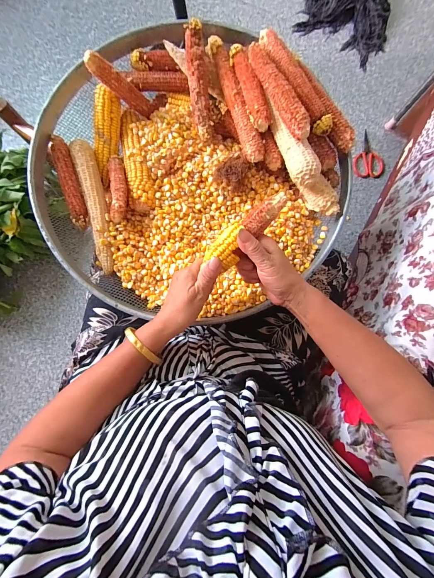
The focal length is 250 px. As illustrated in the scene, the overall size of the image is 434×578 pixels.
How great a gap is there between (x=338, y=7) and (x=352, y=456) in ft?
4.454

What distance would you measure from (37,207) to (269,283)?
369 millimetres

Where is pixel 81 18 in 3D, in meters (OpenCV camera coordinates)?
(-0.511, -1.017, 0.952)

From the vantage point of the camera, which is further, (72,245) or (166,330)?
(72,245)

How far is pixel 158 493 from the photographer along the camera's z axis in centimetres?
18.6

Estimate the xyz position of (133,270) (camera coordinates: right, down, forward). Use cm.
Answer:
(-13.9, -3.0, 42.1)

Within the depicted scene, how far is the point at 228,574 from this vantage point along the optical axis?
15.0cm

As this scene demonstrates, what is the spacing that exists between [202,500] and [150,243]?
369 millimetres

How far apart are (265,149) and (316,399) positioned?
0.457 meters

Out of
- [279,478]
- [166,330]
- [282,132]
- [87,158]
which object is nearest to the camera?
[279,478]

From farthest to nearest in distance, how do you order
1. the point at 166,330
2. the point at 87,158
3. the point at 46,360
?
the point at 46,360
the point at 87,158
the point at 166,330

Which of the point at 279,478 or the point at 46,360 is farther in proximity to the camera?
the point at 46,360

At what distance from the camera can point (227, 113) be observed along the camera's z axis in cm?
42.7

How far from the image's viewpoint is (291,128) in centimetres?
36.0

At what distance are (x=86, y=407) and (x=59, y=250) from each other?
0.241 meters

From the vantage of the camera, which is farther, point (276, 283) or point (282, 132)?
point (282, 132)

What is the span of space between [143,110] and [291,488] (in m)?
0.572

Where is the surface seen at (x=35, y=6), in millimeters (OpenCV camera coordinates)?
(-682, -1065, 951)

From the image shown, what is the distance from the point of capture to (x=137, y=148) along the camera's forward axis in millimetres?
445

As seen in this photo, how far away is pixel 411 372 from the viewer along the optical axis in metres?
0.291

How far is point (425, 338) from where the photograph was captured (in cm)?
33.9

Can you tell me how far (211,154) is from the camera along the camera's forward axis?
1.439ft

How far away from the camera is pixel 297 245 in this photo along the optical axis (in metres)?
0.415
